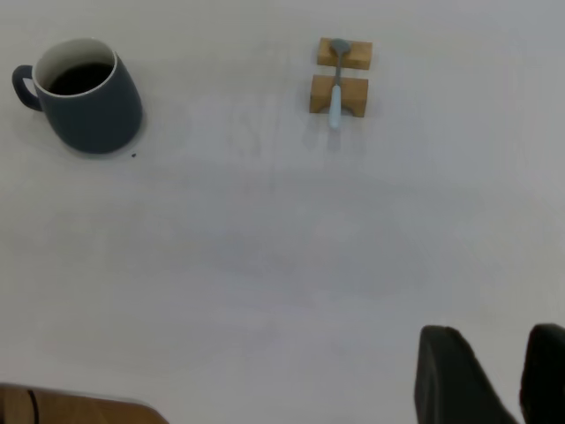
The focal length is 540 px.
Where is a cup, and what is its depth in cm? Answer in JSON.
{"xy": [93, 114], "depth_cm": 50.7}
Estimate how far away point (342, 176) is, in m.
0.55
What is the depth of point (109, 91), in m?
0.51
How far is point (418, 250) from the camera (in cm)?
50.4
